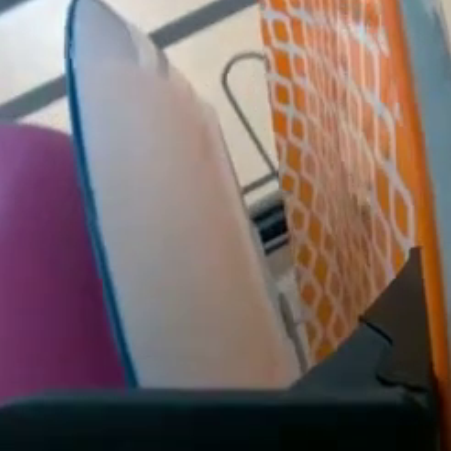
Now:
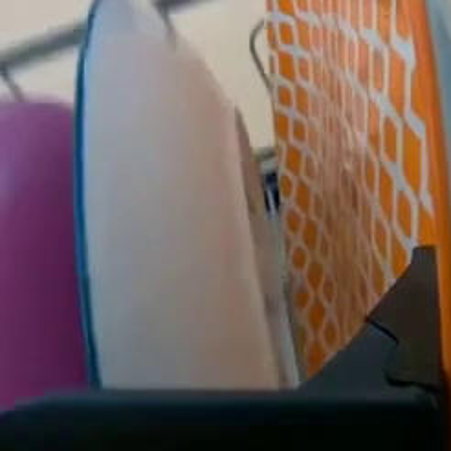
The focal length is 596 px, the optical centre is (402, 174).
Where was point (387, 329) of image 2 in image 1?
on the gripper
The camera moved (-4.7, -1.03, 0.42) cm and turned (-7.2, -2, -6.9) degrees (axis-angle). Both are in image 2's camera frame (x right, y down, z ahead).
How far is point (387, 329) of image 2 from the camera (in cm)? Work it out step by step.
Same point in image 1: it moves with the camera, so can't triangulate
Depth by eye ≈ 7.2 cm
